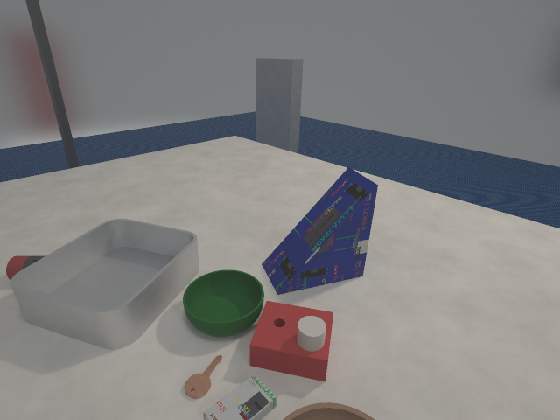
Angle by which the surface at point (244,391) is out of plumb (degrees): 90
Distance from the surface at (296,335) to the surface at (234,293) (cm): 12.5
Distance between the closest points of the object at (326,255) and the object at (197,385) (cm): 11.5
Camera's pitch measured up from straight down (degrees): 64
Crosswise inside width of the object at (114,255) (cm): 14.6
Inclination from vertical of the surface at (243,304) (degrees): 90
